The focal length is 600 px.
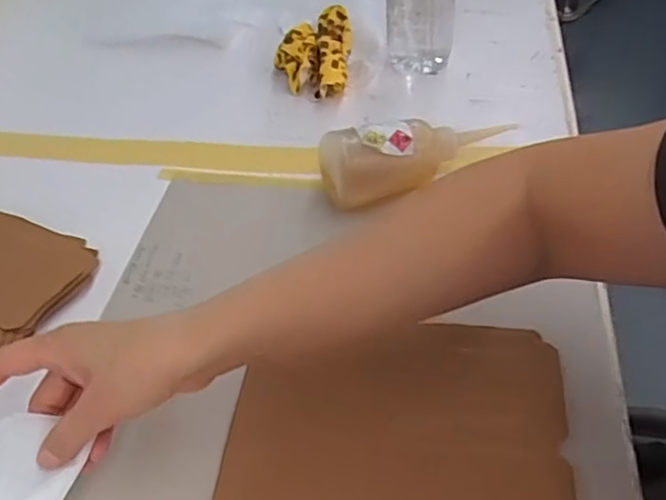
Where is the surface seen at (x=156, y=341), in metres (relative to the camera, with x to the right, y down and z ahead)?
(-0.095, 0.049, 0.321)

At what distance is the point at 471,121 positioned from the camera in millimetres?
634

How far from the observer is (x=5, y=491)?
34.3cm

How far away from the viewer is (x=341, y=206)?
1.685ft

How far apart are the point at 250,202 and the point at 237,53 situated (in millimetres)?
277

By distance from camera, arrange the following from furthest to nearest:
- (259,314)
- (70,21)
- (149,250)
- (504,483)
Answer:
1. (70,21)
2. (149,250)
3. (504,483)
4. (259,314)

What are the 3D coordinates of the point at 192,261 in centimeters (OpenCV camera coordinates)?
(-11.8, 1.0, 50.3)

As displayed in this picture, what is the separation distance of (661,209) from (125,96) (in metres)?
0.671

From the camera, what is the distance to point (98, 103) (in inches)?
31.34

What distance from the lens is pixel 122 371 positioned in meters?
0.322

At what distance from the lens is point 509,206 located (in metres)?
0.335

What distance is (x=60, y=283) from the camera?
466mm

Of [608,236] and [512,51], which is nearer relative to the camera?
[608,236]

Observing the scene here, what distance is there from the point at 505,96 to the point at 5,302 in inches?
19.93

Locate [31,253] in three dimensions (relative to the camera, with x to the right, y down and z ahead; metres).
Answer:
(-0.252, 0.003, 0.489)

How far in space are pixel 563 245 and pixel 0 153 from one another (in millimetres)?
574

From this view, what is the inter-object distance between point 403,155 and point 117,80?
1.510 feet

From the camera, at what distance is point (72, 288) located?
47.0 centimetres

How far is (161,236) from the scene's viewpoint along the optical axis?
51.2 cm

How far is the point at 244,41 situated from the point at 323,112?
18.1 cm

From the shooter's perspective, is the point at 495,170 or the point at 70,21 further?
the point at 70,21

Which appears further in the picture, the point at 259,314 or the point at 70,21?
the point at 70,21

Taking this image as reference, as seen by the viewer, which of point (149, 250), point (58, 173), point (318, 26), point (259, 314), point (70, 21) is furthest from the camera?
point (70, 21)
